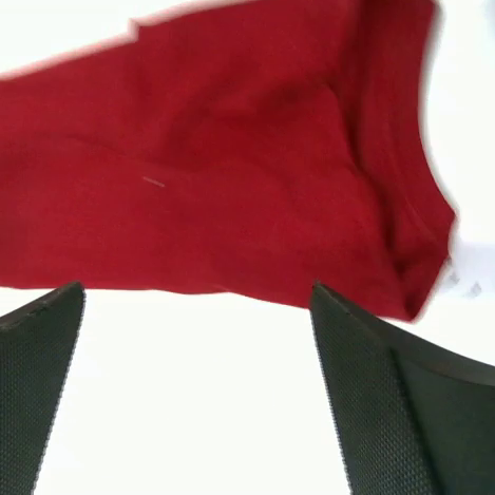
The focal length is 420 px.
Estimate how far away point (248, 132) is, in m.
0.304
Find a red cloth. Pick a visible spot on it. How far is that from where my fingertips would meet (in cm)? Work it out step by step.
Where the fingertips would meet: pixel (195, 292), depth: about 14.9 cm
Red cloth: pixel (234, 151), depth: about 30.7 cm
Forward = object depth - fingertip depth = 30.7 - 14.9 = 15.8 cm
Right of the fingertips: about 2.3 cm
Down from the fingertips: about -8.4 cm
Total distance = sqrt(forward^2 + right^2 + down^2) = sqrt(15.8^2 + 2.3^2 + (-8.4)^2) = 18.0 cm
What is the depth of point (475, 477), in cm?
6.2
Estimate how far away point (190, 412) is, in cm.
33.3
